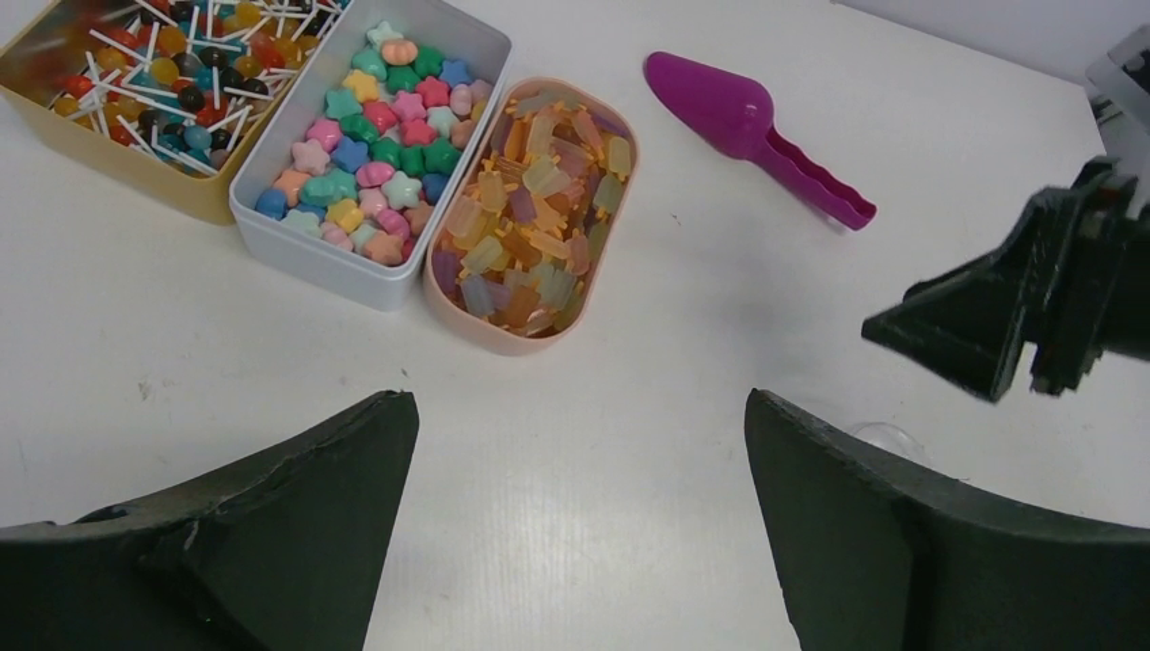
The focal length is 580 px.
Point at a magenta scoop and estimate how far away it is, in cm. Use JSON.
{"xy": [712, 98], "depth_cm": 46.9}
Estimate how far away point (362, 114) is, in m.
0.38
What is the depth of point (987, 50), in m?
0.69
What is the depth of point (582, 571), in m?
0.36
